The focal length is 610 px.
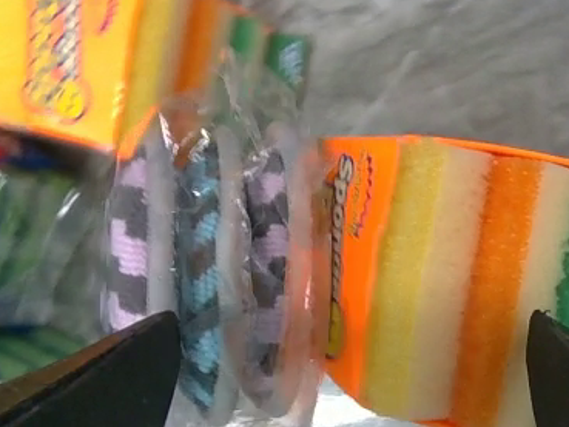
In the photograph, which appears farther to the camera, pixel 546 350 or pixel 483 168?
pixel 483 168

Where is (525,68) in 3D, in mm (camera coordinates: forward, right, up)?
(258, 105, 64)

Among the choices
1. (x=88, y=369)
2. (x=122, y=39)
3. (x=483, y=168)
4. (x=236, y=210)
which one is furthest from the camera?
(x=122, y=39)

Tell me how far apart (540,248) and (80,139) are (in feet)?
0.616

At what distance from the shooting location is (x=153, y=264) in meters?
0.172

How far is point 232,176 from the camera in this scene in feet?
0.563

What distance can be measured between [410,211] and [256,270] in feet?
0.151

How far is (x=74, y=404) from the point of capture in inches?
4.05

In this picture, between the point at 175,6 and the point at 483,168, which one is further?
the point at 175,6

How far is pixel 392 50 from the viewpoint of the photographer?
27.9 cm

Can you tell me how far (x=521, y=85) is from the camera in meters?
0.259

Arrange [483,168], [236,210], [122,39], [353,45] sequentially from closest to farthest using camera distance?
[483,168] → [236,210] → [122,39] → [353,45]

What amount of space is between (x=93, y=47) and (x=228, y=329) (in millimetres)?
145

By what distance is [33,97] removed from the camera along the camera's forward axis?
0.266 m

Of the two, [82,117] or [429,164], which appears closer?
[429,164]

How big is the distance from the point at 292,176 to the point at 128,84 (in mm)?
107

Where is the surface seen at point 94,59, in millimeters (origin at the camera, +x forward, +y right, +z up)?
(255, -73, 60)

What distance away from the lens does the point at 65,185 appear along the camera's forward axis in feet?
1.048

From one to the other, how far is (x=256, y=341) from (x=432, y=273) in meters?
0.052

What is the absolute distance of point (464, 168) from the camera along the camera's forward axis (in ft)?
0.475

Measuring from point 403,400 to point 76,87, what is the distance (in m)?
0.183

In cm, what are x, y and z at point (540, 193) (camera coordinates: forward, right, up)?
(14.5, 6.4, 0.5)

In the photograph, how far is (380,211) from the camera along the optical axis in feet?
0.504
